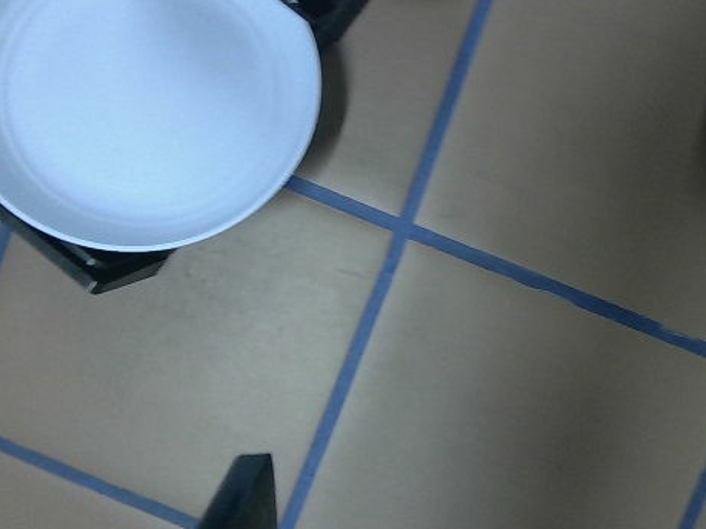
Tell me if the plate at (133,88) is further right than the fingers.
No.
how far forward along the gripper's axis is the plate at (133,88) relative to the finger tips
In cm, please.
About 30 centimetres.
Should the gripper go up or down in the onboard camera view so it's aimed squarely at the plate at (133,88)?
Up.
